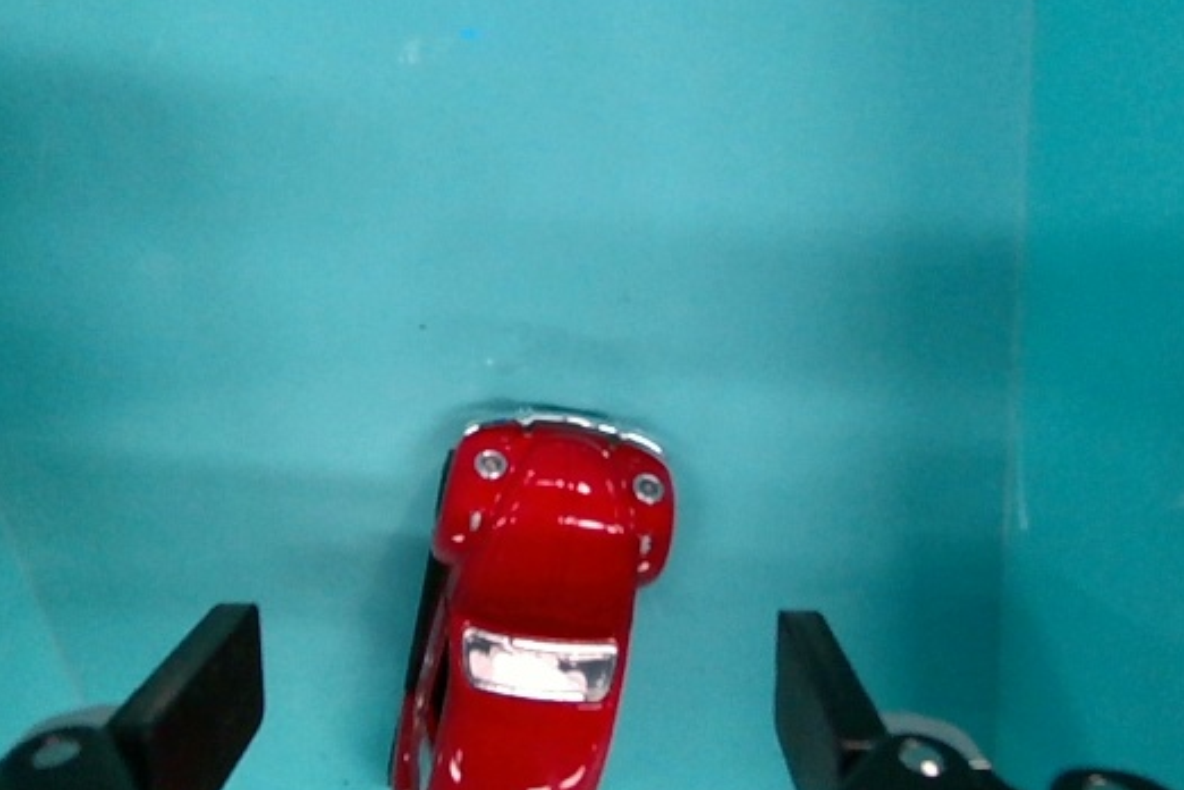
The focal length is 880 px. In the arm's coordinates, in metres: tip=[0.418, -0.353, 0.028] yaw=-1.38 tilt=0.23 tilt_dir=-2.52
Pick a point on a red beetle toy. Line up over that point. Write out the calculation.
Red beetle toy: at (529, 668)
Spot straight below the gripper: (526, 629)
Error right in the picture ≈ 0.001 m
Error up in the picture ≈ -0.007 m
Picture right, in the arm's axes = (cos(yaw), sin(yaw)) = (cos(-1.38), sin(-1.38)) = (0.190, -0.982)
Picture up, in the arm's axes = (-sin(yaw), cos(yaw)) = (0.982, 0.190)
Move = error right * picture right + error up * picture up = 0.001 * (0.190, -0.982) + (-0.007) * (0.982, 0.190) = (-0.007, -0.002) m
Goal = tip + move = (0.418, -0.353) + (-0.007, -0.002) = (0.411, -0.355) m
Distance to move = sqrt((-0.007)^2 + (-0.002)^2) = 0.007 m
Lined up before the move (within 0.02 m)? 0.007 < 0.02, so yes
